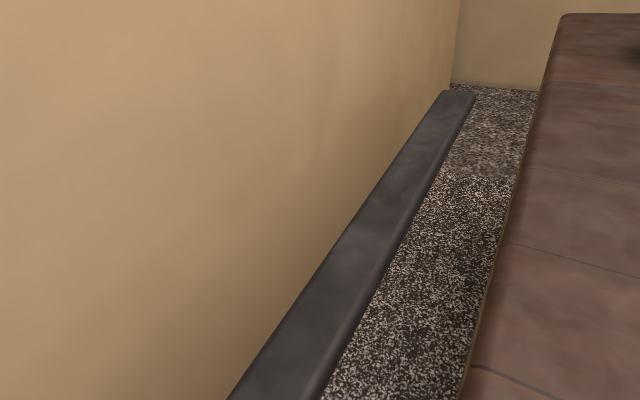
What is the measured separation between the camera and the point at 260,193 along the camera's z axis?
0.69 m

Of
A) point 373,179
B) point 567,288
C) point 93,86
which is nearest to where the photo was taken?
point 567,288

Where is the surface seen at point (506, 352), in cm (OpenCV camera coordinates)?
(13.7, 11.2, 25.0)

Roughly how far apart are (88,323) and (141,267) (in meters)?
0.09

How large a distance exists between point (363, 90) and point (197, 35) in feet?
1.95

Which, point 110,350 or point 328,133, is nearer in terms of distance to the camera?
point 110,350

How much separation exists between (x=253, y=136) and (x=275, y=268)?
1.107 ft

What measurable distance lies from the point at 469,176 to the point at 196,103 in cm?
129.0

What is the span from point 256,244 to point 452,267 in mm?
727

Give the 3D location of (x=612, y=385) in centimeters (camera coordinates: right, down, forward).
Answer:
(19.4, 12.3, 22.6)

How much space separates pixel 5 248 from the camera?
34.8cm

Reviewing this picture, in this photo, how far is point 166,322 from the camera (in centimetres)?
56.1

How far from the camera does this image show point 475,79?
6.963ft

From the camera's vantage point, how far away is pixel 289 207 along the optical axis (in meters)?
0.80

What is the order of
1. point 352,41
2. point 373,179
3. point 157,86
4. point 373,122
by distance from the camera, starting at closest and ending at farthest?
1. point 157,86
2. point 352,41
3. point 373,122
4. point 373,179

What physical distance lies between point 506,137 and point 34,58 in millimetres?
1805

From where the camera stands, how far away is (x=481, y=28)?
193.9cm

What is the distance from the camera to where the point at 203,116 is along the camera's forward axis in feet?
1.70

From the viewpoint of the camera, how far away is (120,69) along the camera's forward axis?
1.310 ft

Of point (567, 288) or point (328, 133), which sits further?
point (328, 133)

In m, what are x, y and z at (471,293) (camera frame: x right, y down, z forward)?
(0.472, 0.291, 1.060)

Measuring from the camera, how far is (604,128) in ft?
1.46

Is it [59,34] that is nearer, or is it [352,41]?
[59,34]
